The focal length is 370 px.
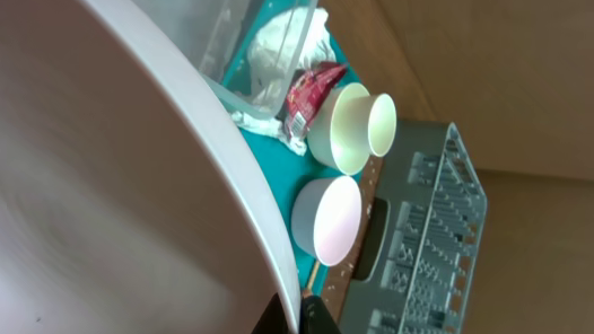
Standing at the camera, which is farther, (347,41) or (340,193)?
(347,41)

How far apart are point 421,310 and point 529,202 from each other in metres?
0.52

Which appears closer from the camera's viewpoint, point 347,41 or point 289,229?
point 289,229

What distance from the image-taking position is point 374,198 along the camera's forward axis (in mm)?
673

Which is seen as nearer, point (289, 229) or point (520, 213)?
point (289, 229)

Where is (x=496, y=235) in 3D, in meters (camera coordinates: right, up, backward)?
(0.604, -0.207, -1.099)

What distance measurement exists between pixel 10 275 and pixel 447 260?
867 mm

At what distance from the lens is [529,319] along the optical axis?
3.256 feet

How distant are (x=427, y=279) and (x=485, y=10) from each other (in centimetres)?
52.5

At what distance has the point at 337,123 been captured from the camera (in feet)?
1.47

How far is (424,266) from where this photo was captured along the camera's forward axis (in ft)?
2.42

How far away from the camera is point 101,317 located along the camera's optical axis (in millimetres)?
139

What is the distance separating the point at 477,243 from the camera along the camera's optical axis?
3.302ft

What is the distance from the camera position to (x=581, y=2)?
1.572ft

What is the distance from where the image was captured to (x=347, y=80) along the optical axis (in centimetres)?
53.0

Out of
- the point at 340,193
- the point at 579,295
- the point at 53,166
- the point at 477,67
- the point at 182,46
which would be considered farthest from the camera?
the point at 579,295

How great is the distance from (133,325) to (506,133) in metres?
0.94

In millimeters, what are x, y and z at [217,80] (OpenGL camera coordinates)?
(-76, 83, -355)

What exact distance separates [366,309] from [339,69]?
0.40 meters

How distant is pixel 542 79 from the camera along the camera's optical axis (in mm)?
647

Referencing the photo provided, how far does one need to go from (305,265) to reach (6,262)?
1.332 ft

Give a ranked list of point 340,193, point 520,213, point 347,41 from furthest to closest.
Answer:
point 520,213 → point 347,41 → point 340,193

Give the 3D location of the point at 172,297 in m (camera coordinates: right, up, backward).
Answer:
(-0.045, -0.047, -0.130)
